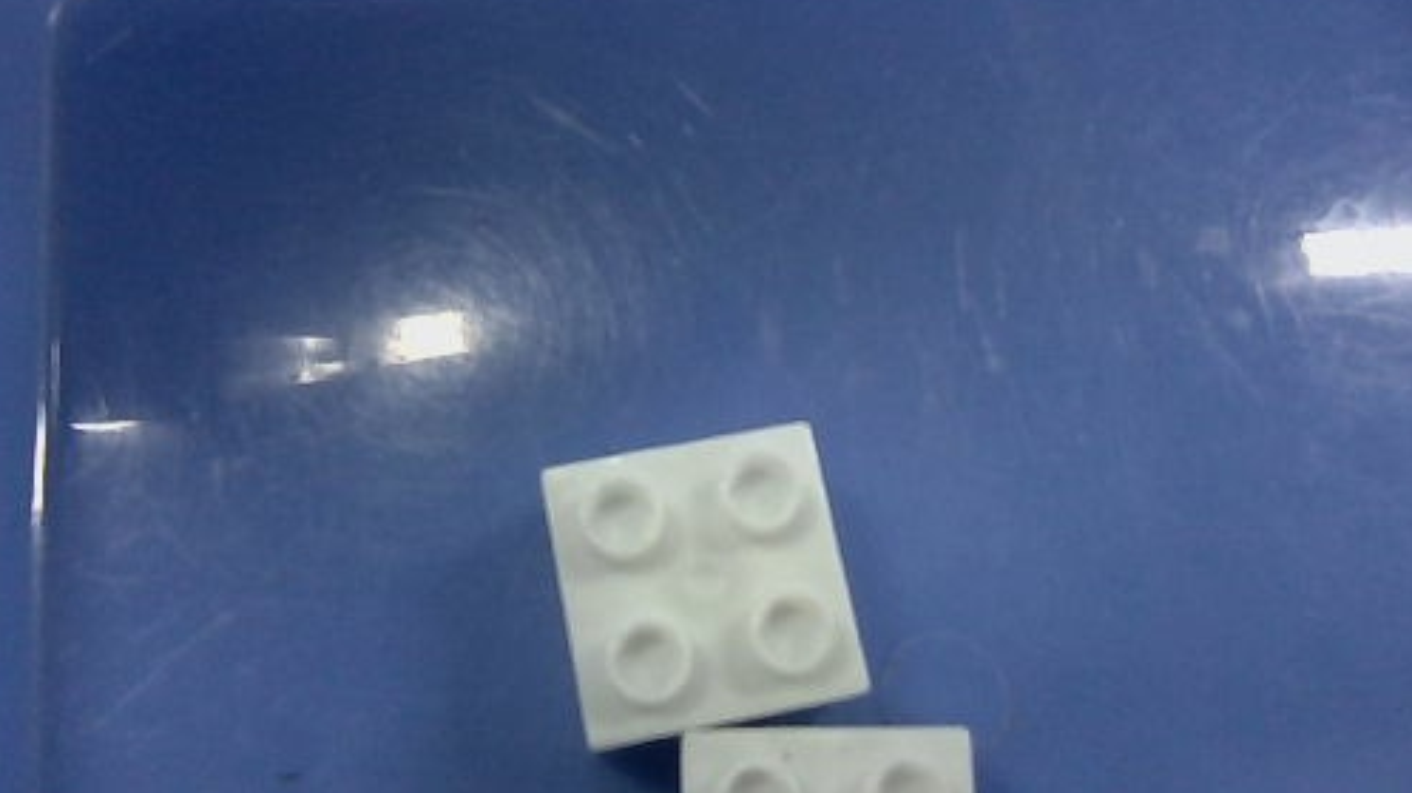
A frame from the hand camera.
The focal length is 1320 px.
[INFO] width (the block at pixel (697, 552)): 3.2 cm
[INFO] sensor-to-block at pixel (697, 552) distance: 15.0 cm
